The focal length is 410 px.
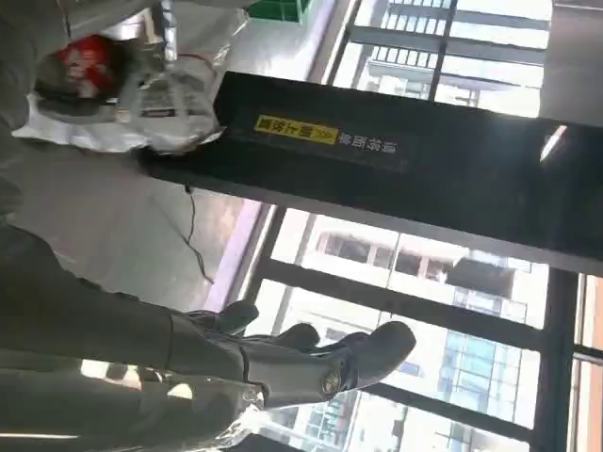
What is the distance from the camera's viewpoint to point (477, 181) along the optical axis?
39.0 centimetres

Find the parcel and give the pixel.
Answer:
[129,94]

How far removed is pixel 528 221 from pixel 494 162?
66 millimetres

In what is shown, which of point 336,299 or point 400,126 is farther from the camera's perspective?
point 336,299

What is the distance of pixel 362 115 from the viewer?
1.436 ft

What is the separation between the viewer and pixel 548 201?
1.222 feet

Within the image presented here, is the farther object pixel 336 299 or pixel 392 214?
pixel 336 299

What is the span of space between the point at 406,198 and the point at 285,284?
2647 mm

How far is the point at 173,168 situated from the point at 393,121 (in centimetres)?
24.6

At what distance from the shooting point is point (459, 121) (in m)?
0.416

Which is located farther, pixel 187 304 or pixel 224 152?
pixel 187 304

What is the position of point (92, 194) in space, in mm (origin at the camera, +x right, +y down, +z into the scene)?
(-209, -32, 407)

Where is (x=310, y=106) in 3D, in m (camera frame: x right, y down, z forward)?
(0.010, -0.132, 0.451)

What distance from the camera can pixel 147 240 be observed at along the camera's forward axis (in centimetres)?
53.7

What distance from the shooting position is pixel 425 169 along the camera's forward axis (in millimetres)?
403

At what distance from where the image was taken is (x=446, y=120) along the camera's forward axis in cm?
41.9

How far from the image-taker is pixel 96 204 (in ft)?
1.365
